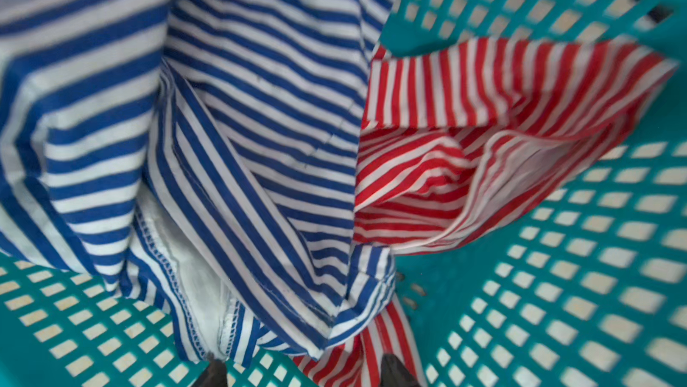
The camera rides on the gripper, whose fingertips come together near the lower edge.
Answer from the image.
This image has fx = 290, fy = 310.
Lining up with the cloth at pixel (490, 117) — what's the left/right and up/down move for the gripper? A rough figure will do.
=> 4 inches to the right; 2 inches up
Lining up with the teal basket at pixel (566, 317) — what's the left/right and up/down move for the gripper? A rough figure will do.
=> 4 inches to the right; 0 inches up
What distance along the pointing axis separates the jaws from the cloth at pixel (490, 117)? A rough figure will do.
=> 3 inches
